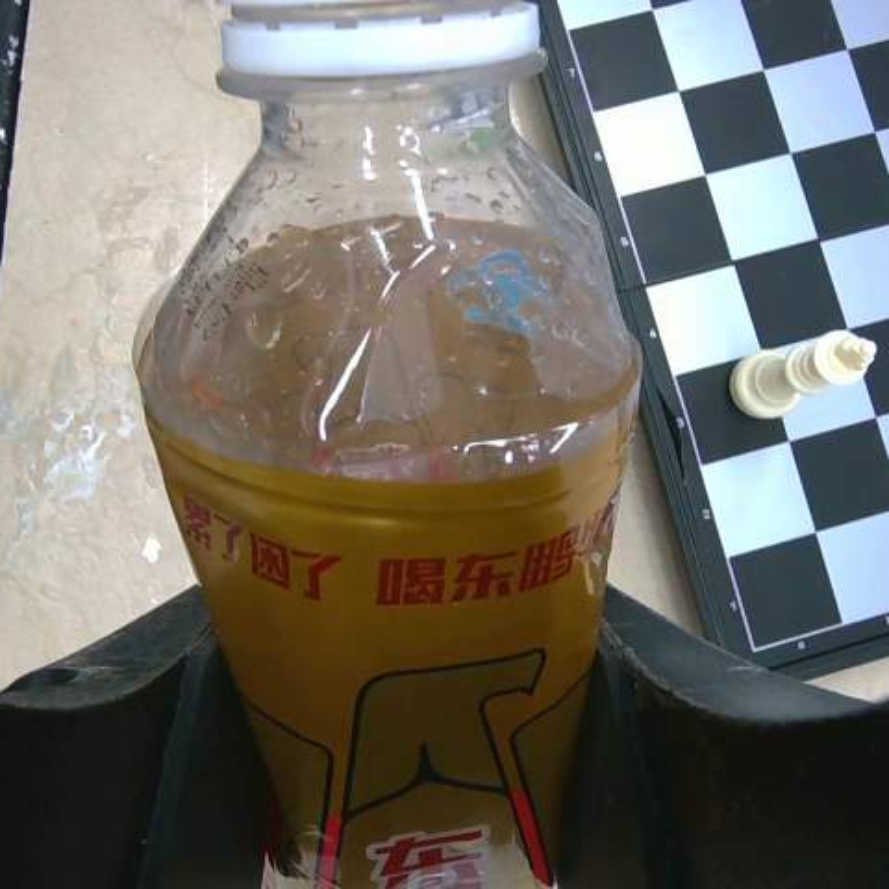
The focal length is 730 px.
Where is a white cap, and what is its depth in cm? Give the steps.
Position in the image: (282, 37)
Opposite edges: (223, 38), (538, 38)
Apparent size = 538 − 223 = 315 px
Real size ≈ 2.8 cm
Depth = focal length × real size ÷ apparent size = 730 × 2.8 ÷ 315 = 6.5 cm
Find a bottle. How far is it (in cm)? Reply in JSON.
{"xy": [386, 356], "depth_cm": 6.5}
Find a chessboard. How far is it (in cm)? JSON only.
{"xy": [780, 158], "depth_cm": 28.2}
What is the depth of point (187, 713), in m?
0.077
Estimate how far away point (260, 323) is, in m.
0.069
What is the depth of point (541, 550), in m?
0.070
